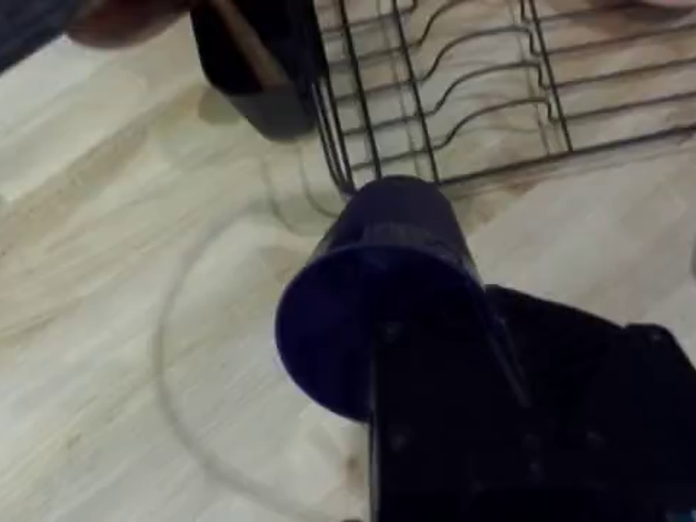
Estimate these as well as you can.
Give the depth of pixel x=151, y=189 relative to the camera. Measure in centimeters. Somewhere near 41.4 cm.
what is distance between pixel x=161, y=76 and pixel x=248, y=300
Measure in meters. Looks like 0.190 m.
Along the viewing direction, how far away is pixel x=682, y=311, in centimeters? 42.2 cm, roughly.
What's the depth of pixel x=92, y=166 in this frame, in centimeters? That's 41.3 cm.
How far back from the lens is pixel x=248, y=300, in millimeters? Its depth is about 409 mm.
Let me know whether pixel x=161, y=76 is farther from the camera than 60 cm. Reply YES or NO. NO
